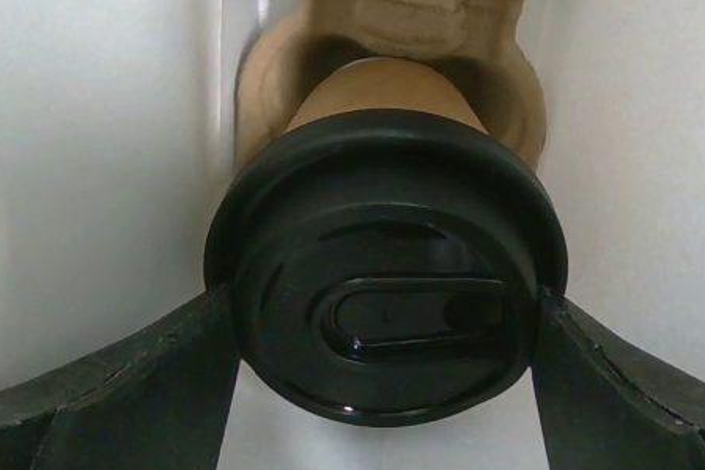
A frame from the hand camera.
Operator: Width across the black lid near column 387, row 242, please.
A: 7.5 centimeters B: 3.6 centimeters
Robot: A
